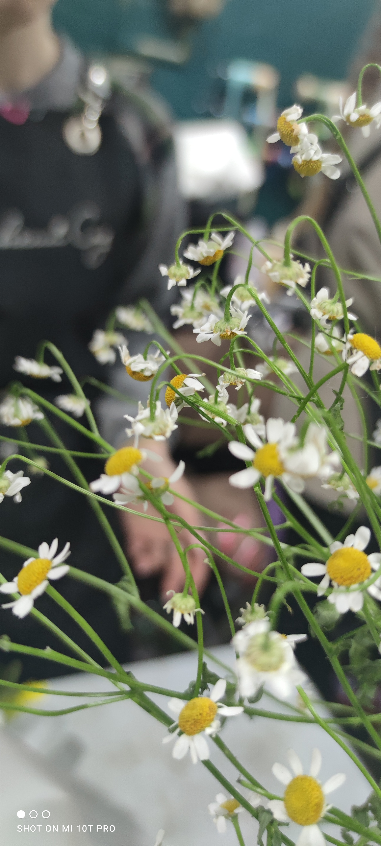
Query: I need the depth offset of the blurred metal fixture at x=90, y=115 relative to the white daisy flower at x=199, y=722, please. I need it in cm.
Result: Close to 32.3 cm.
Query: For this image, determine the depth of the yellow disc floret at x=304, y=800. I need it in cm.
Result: It's about 10.9 cm away.
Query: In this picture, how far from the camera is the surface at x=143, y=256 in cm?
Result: Close to 49.2 cm.
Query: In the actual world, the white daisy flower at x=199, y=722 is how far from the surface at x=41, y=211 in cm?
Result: Roughly 41.1 cm.
